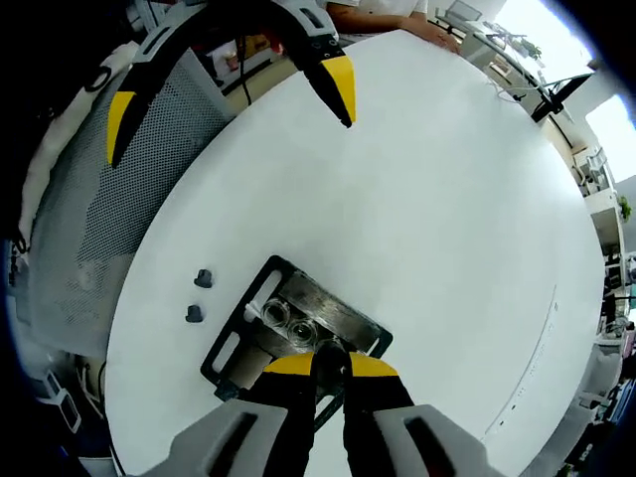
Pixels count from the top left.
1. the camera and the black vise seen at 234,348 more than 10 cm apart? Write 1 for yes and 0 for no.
1
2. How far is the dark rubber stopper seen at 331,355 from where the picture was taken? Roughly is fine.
about 12 cm
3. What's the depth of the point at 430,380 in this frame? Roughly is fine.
about 18 cm
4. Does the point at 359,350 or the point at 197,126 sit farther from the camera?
the point at 197,126
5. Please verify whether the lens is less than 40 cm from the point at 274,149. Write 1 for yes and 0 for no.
1
